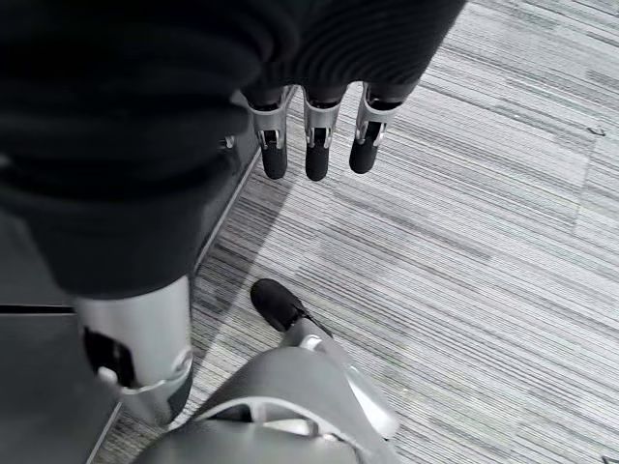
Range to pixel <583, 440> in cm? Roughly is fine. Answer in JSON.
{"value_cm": 49}
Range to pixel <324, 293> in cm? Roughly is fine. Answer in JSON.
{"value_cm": 56}
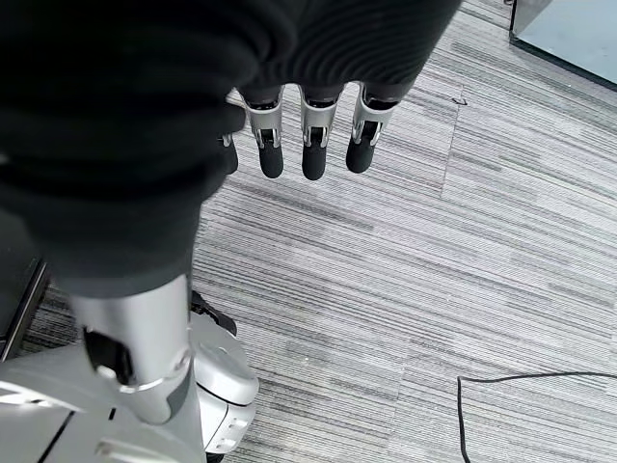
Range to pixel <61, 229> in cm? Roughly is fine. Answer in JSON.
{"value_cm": 5}
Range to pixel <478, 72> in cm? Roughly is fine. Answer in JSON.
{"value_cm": 69}
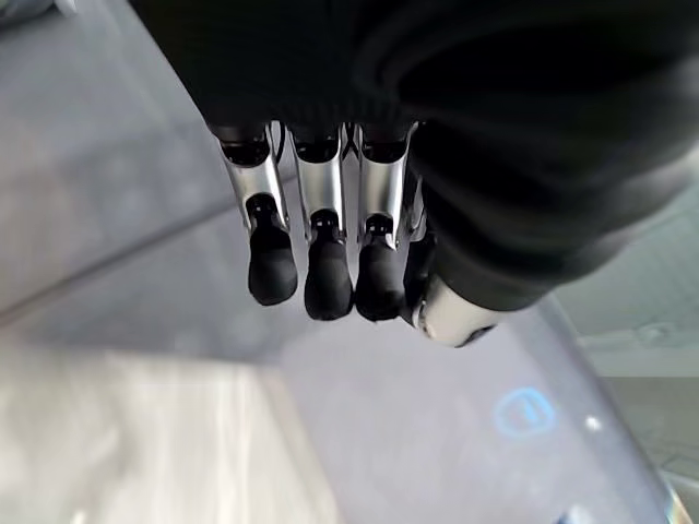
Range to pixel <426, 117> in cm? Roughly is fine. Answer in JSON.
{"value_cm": 6}
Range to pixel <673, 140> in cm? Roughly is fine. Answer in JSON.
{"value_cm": 4}
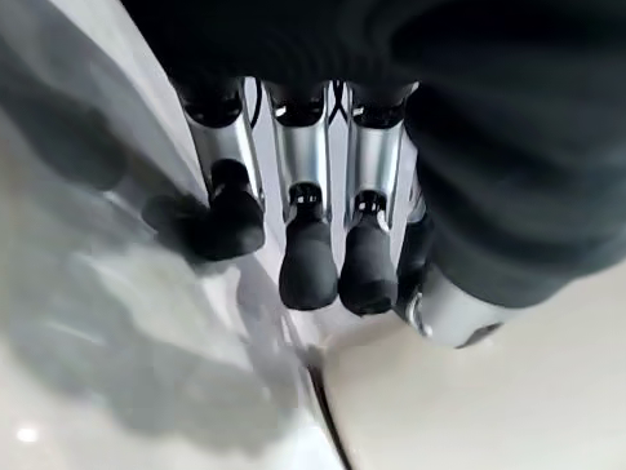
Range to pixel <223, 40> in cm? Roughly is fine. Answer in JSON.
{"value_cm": 9}
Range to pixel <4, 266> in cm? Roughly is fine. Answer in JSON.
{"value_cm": 7}
